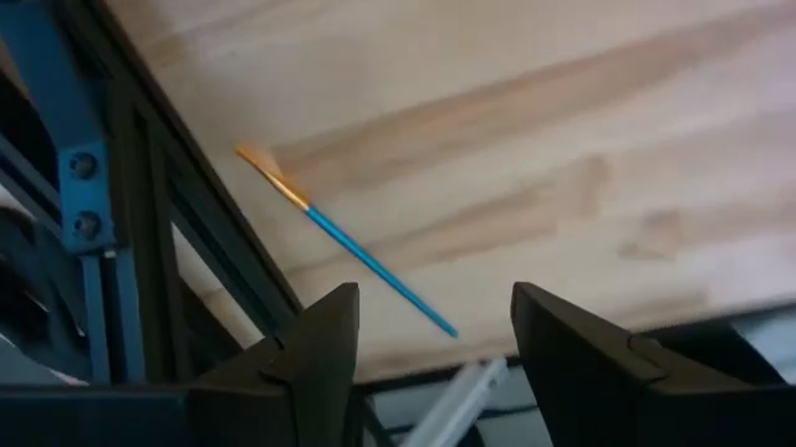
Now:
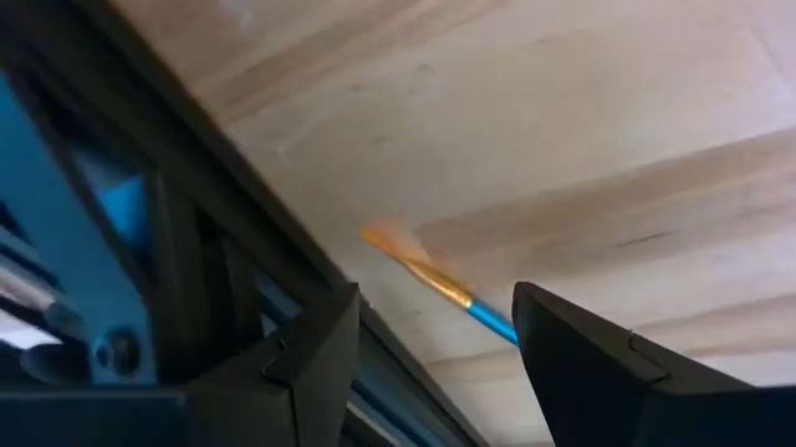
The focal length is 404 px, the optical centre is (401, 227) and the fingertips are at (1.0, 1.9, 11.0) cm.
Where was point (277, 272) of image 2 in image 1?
[183, 170]
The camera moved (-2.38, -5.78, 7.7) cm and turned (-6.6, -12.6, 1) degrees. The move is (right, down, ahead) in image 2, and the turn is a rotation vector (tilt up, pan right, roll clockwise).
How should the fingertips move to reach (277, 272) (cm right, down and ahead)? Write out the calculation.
In image 1: (183, 170)
Lens distortion: small
With the camera's turn undone = (183, 170) rotated by (6.6, 12.6, -1) degrees = (283, 131)
Parallax in y = 131 - 272 = -141 px
Pixels from centre = 131 - 227 = -96 px
Depth = (focal length * move down - pixels from centre * move ahead) / parallax = (404 * (-5.78) - (-96) * 7.7) / (-141) = (-2335.12 - (-739.2)) / (-141) = -1595.92 / (-141) = 11.3 cm
Right of the camera = (x - centre x) * depth / focal length = (277 - 401) * 11.3 / 404 = -3.5 cm
Down from the camera = (y - centre y) * depth / focal length = (272 - 227) * 11.3 / 404 = 1.3 cm
Offset = (right, down, depth) - fingertips = (-3.5, 1.3, 11.3) - (1.0, 1.9, 11.0) = (-4.5, -0.6, 0.3) cm
Between the fingers? maybe
